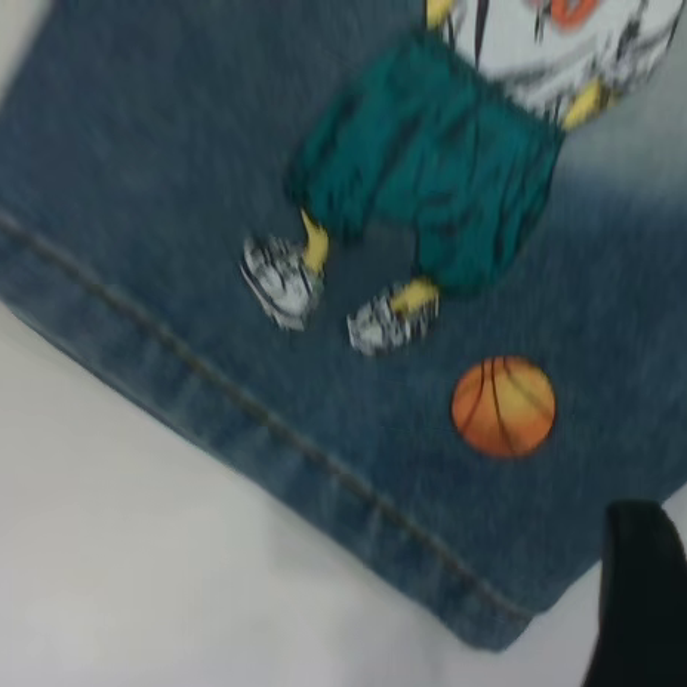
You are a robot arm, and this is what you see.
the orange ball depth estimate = 9.7 inches.
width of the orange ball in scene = 1.1 inches.
